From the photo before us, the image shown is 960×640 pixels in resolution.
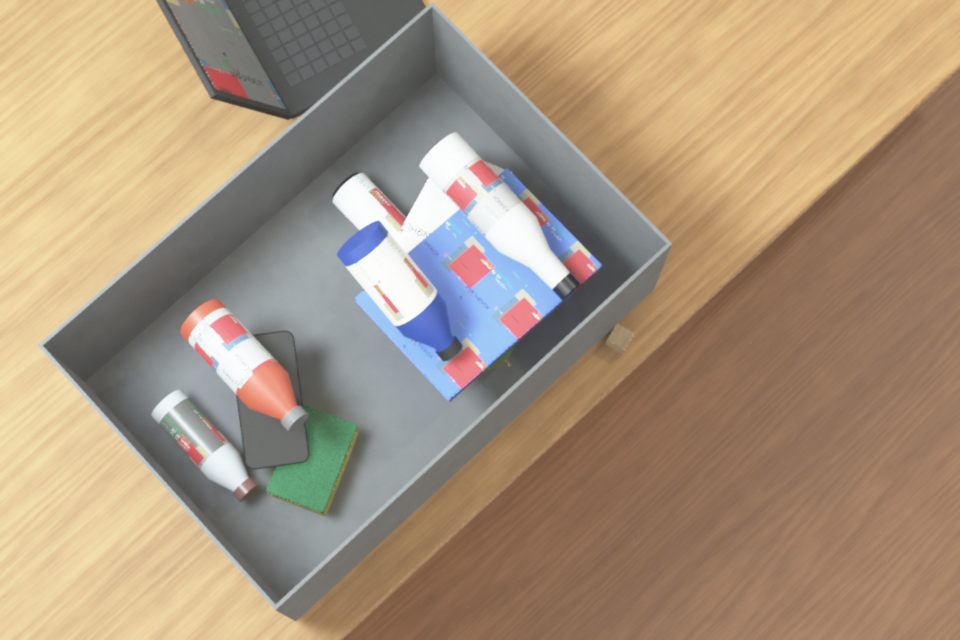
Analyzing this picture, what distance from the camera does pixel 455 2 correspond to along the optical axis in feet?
7.583

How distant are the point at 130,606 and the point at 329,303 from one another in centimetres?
44.0

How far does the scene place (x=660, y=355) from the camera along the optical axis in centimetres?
282.3

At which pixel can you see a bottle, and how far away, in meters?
(204, 443), 2.131 meters

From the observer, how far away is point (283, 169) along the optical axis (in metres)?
2.132

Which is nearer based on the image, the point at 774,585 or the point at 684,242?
the point at 684,242

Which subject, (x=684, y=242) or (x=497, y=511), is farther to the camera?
(x=497, y=511)

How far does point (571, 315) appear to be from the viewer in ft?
7.269

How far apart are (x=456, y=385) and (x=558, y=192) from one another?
12.30 inches

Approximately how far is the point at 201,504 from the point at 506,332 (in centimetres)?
43.1

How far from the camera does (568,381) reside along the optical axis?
2200mm

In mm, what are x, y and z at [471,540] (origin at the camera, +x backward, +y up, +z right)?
(-2758, -342, -13)

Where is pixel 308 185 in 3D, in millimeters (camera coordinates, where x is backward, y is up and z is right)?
(-2253, 170, -217)

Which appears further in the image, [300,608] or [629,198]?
[629,198]

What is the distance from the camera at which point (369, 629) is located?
272.8cm

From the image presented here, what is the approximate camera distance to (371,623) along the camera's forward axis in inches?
107.48

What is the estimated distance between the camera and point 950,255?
2.859m

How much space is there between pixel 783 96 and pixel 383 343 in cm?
60.4
